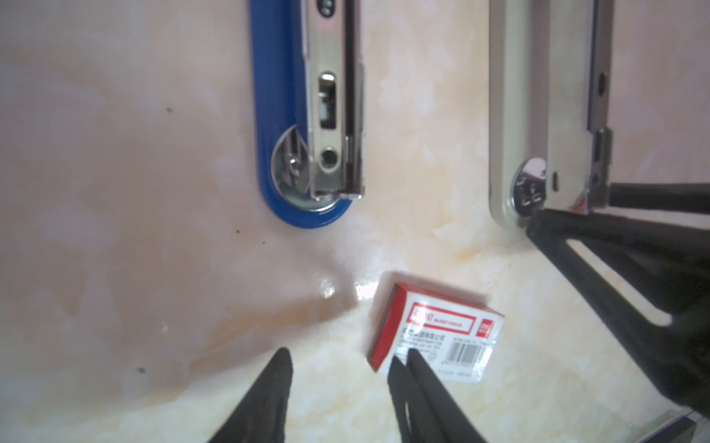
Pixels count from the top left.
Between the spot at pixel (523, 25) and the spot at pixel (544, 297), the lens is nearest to the spot at pixel (523, 25).
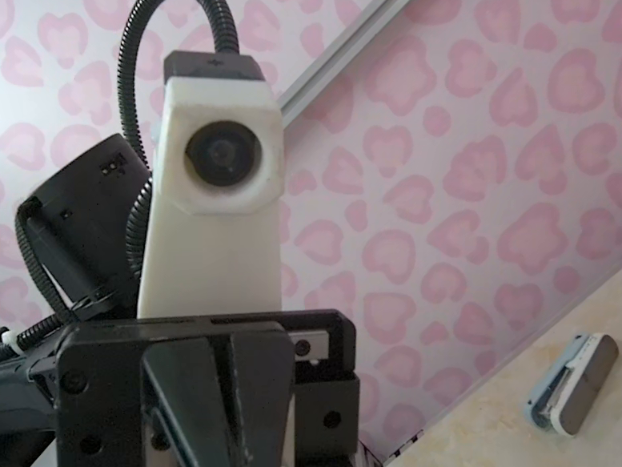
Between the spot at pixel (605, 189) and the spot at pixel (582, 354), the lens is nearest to the spot at pixel (582, 354).
